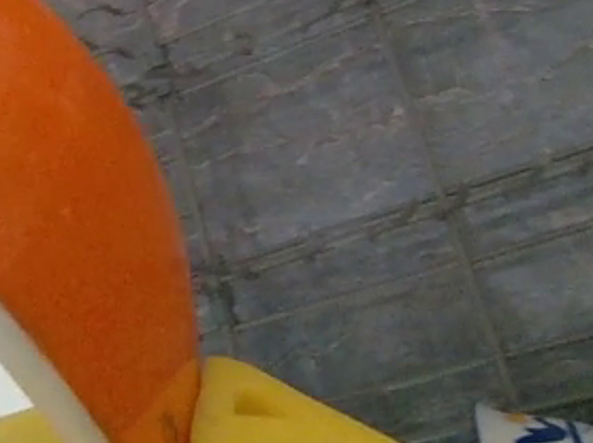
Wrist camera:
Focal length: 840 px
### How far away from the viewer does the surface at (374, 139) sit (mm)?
Maybe 414 mm.

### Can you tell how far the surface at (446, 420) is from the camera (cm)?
I'd estimate 39.0 cm.

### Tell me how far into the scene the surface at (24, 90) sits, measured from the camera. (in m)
About 0.068 m from the camera.

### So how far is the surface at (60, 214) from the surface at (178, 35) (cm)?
Estimated: 40.3 cm.

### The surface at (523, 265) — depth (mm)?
389 mm.

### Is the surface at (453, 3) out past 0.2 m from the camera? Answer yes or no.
Yes

